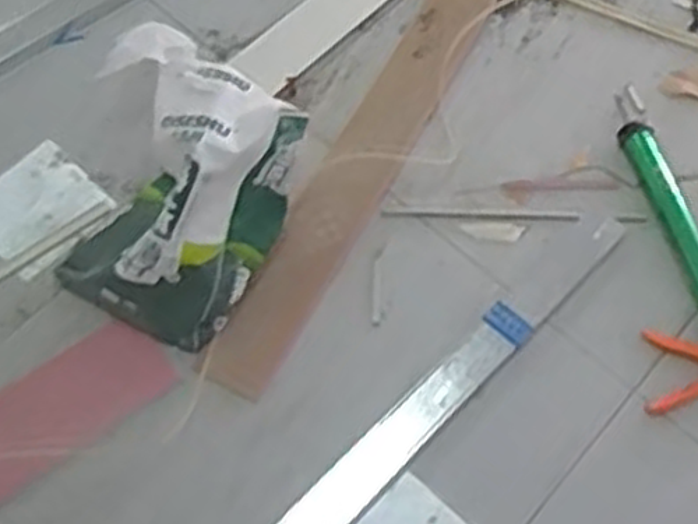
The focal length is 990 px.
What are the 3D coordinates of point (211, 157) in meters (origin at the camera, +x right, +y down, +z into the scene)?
(-0.193, -0.150, 1.401)

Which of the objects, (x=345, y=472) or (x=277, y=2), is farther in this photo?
(x=277, y=2)

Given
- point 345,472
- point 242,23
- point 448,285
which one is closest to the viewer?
point 345,472

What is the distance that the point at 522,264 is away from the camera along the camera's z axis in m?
1.547

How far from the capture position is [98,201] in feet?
5.260

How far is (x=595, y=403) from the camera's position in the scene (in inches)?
57.33

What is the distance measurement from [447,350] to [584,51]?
626 mm

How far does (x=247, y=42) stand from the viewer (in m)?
1.746

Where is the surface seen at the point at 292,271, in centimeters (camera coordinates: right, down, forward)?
(-8.7, 1.2, 155.5)

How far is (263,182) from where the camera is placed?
1472mm

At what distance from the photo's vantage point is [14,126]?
64.69 inches

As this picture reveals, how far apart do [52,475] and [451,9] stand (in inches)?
39.74

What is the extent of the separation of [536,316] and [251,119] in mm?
524

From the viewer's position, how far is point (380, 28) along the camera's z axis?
174.9 cm

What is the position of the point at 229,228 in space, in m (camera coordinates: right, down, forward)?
(-0.176, -0.053, 1.483)

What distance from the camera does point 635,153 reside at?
161.2cm

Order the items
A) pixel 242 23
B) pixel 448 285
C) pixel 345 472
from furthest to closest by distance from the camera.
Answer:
pixel 242 23 > pixel 448 285 > pixel 345 472

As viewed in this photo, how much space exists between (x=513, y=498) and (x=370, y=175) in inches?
21.62

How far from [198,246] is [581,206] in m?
0.622

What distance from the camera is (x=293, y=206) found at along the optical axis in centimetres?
158.4

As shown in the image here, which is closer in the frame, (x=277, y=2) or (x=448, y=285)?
(x=448, y=285)

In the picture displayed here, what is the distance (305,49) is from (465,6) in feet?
0.988

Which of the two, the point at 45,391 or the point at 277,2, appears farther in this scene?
the point at 277,2
